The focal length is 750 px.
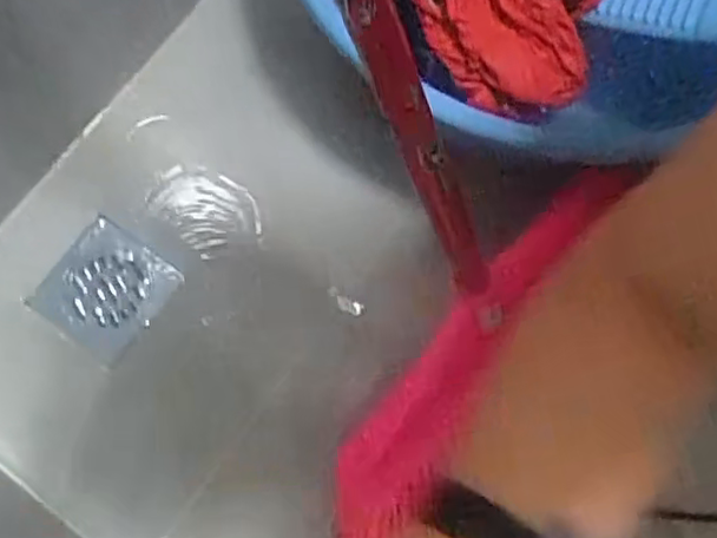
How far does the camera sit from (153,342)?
0.636 m

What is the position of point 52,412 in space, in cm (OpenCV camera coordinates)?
(-24.9, 11.7, 60.8)

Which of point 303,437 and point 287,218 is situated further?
point 287,218

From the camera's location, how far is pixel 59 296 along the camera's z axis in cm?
64.2

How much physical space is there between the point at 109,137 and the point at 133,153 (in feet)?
0.085

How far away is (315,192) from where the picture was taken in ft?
2.424

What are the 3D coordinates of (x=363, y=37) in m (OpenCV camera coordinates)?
(0.002, -0.096, 0.309)

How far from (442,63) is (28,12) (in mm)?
383

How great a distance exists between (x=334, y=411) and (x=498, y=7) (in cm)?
34.9

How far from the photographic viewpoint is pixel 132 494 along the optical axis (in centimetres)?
59.5

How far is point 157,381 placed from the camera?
2.041ft

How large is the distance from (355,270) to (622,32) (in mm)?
298

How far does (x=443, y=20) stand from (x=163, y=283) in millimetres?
327

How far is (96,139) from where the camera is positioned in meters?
0.668

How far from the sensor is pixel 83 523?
0.581 m

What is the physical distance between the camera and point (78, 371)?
2.033ft

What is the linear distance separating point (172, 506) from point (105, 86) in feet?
1.481

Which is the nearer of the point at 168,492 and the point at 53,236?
the point at 168,492

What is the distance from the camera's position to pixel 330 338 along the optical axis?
641mm

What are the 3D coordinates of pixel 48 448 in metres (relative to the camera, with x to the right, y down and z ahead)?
(-0.249, 0.144, 0.599)
